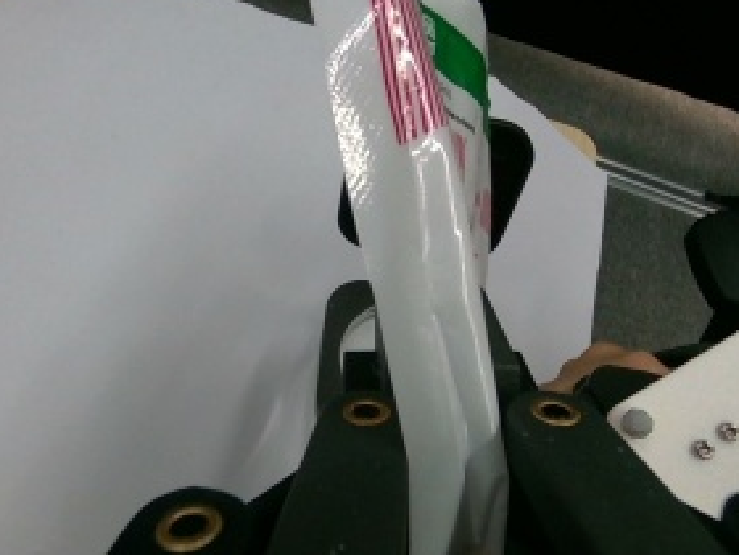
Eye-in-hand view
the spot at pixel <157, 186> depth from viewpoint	15.0 inches
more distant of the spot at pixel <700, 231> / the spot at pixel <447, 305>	the spot at pixel <700, 231>
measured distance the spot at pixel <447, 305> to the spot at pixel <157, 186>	13.7 inches
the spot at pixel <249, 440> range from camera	11.8 inches
